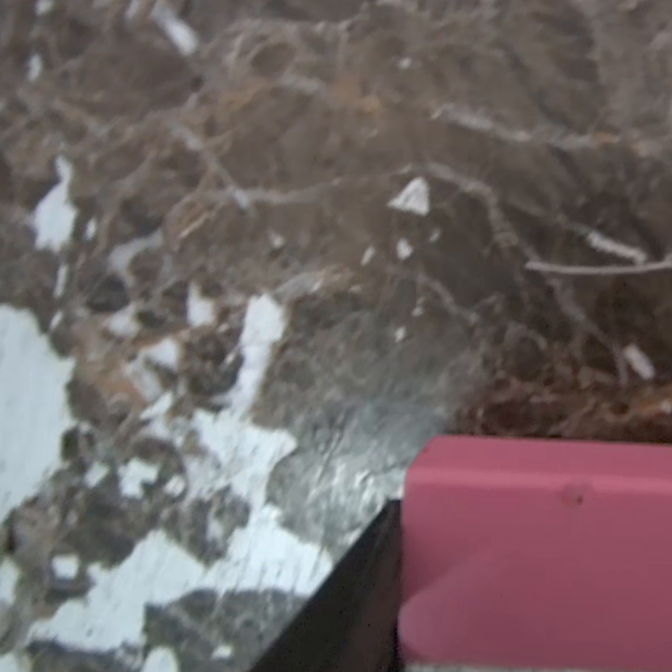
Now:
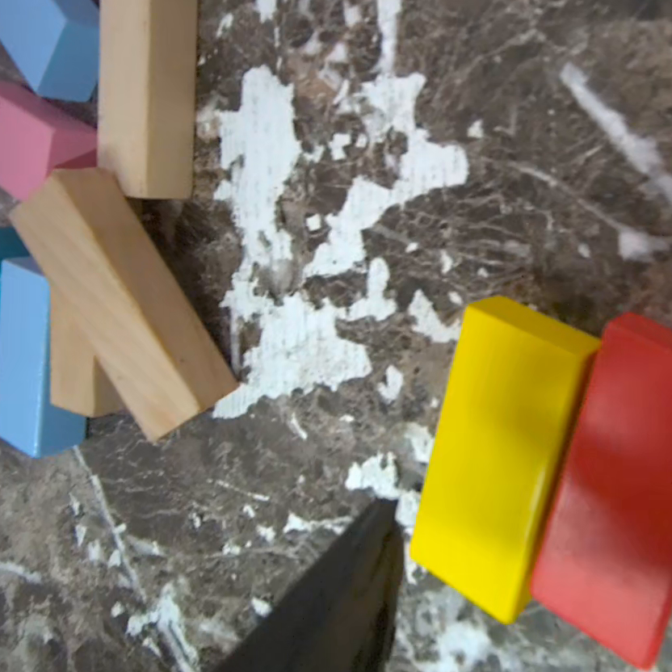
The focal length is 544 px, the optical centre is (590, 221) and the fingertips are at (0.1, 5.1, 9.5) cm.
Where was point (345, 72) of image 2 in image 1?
[170, 382]
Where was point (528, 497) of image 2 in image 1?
out of view
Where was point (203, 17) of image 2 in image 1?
out of view
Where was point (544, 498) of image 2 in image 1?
out of view
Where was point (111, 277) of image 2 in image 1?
out of view
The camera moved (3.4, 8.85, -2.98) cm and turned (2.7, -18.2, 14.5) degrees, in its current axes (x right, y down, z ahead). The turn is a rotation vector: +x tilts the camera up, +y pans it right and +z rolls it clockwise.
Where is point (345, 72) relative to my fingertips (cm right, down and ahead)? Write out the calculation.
In image 1: (170, 382)
Lens distortion: small
Corrected for the turn = (170, 382) rotated by (-2.7, 18.2, -14.5) degrees = (438, 450)
Parallax in y = 450 - 72 = 378 px
Pixels from centre = 450 - 221 = 229 px
Depth = (focal length * move down - pixels from centre * move ahead) / parallax = (544 * 8.85 - 229 * (-2.98)) / 378 = (4814.4 - (-682.42)) / 378 = 5496.82 / 378 = 14.5 cm
Right of the camera ≈ -6.6 cm
Down from the camera ≈ -3.7 cm
Offset = (right, down, depth) - fingertips = (-6.6, -3.7, 14.5) - (0.1, 5.1, 9.5) = (-6.7, -8.8, 5.0) cm
Would closing now pinch that exact spot? no
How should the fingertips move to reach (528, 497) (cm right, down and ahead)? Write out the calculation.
In image 1: out of view, so can't triangulate
Depth by eye ≈ 11.7 cm
Right of the camera ≈ -1.3 cm
Down from the camera ≈ 5.5 cm
Offset = (right, down, depth) - fingertips = (-1.3, 5.5, 11.7) - (0.1, 5.1, 9.5) = (-1.4, 0.4, 2.2) cm
Would closing now pinch that exact spot? no
